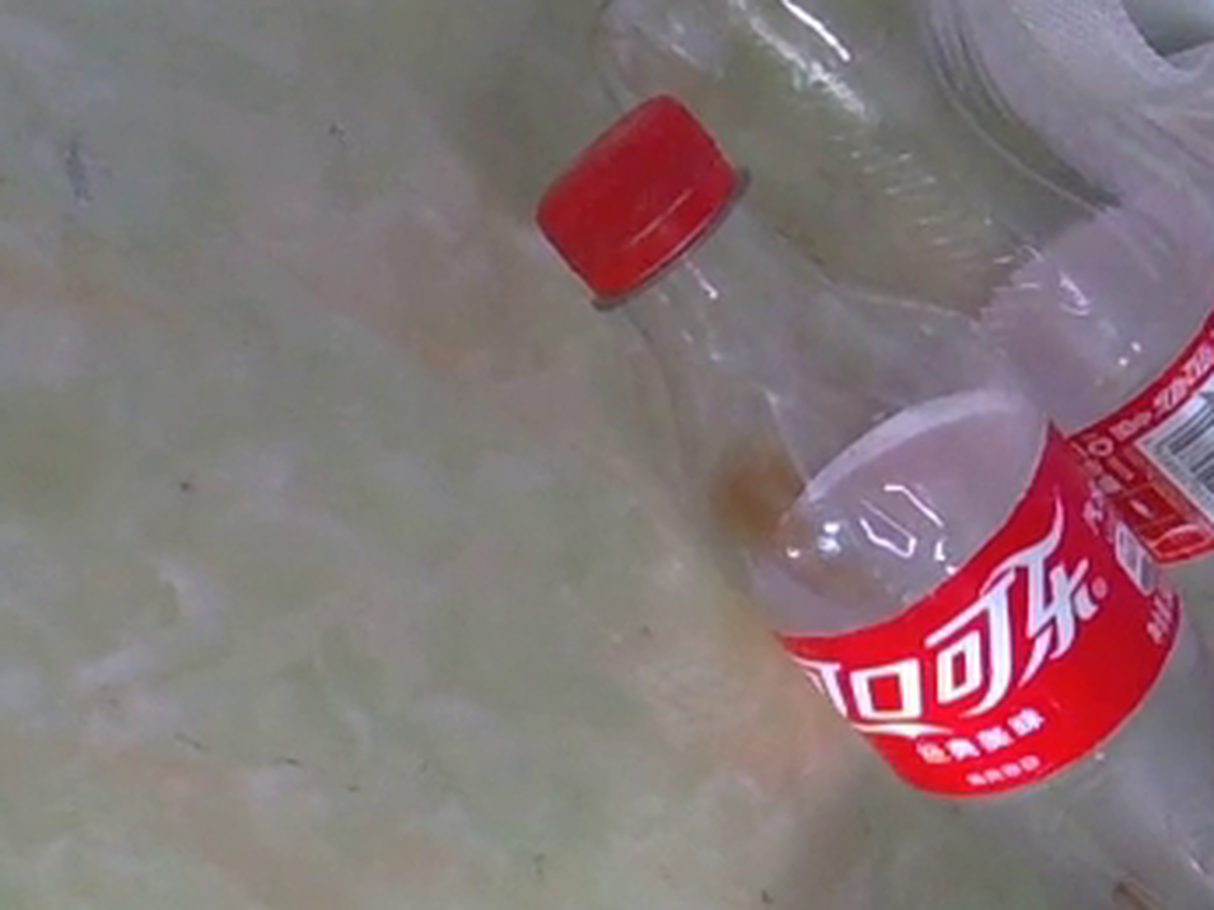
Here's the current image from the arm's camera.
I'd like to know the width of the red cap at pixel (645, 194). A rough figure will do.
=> The red cap at pixel (645, 194) has a width of 3 centimetres.
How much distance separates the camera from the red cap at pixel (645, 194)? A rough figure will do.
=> The distance between the lens and the red cap at pixel (645, 194) is 21 centimetres.
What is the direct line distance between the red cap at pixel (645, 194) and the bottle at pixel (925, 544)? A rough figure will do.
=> Measured in 3D, the distance from the red cap at pixel (645, 194) to the bottle at pixel (925, 544) is 7 centimetres.
